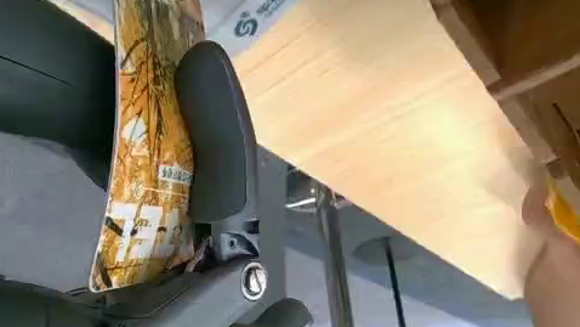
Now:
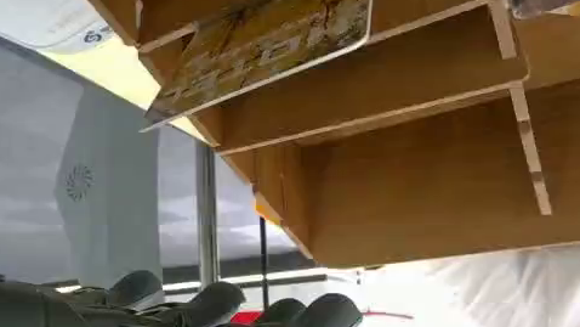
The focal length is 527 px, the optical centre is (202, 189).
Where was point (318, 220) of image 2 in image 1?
out of view
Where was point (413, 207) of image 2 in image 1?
out of view
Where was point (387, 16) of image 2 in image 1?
out of view
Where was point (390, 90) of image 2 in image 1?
out of view
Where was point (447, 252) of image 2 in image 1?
out of view
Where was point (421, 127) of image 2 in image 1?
out of view
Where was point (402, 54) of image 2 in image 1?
out of view
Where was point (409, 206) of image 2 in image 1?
out of view
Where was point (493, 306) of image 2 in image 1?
out of view
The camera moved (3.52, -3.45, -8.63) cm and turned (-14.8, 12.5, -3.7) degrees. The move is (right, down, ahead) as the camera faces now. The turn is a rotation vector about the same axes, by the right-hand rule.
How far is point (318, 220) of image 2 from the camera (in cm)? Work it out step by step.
Same point in image 1: out of view, so can't triangulate
Depth by eye ≈ 25.5 cm
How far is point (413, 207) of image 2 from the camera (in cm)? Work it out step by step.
Same point in image 1: out of view, so can't triangulate
Depth by eye ≈ 23.2 cm
